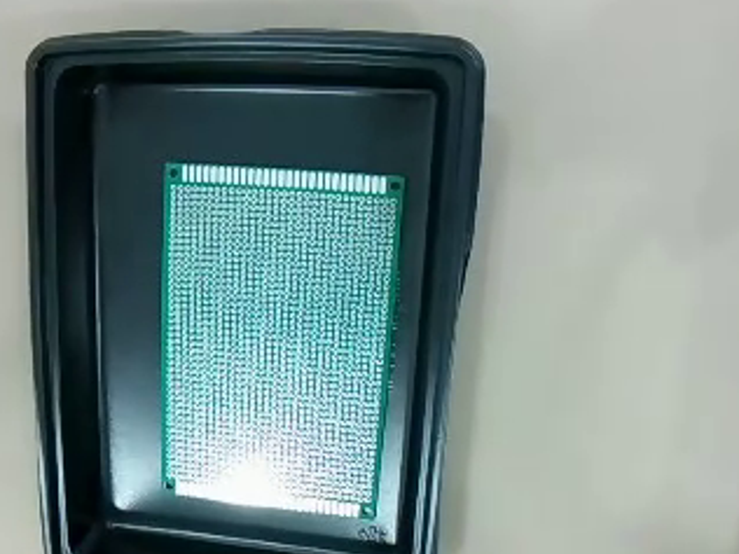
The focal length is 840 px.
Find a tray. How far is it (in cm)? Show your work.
Pixel: (295, 146)
Opposite edges: (34, 322), (452, 333)
Span in pixels = √((452 - 34)² + (333 - 322)²) = 418 px
Physical span ≈ 13.3 cm
Depth = focal length · physical span / span in pixels = 840 · 13.3 / 418 = 26.7 cm
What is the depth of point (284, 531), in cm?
30.3
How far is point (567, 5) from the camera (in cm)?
23.5
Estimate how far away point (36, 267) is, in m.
0.25
